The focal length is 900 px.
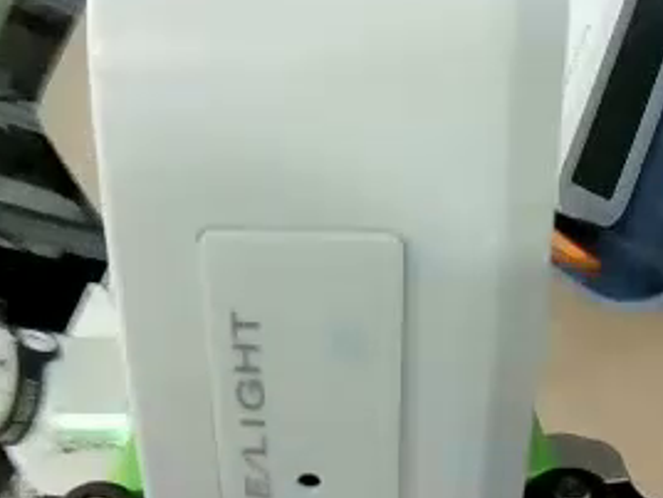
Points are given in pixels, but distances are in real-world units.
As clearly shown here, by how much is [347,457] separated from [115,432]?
909mm

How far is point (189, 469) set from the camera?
0.10 metres

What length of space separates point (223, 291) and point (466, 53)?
0.03m

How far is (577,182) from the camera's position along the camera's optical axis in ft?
1.26

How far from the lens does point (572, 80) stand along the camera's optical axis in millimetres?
379

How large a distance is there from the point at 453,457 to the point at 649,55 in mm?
341

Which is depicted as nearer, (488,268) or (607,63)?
(488,268)

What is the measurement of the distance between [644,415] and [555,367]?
2.26 inches

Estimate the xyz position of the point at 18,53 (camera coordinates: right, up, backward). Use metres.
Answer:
(-0.702, 0.418, -1.877)

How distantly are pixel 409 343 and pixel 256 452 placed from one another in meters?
0.02

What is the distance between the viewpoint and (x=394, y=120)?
82 mm

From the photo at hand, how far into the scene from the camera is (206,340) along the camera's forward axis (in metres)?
0.09

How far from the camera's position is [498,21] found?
7.8 cm

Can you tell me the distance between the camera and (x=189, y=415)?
0.320 ft

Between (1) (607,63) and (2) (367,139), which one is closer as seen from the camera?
(2) (367,139)

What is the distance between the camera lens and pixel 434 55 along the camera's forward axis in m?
0.08

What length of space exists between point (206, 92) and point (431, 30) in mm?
21

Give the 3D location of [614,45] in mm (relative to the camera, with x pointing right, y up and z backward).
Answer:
(124, 88, -372)

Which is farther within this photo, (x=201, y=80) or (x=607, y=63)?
(x=607, y=63)

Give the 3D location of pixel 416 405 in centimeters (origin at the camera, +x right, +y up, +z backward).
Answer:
(0.9, -1.7, -9.6)

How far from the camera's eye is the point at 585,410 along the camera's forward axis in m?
0.44
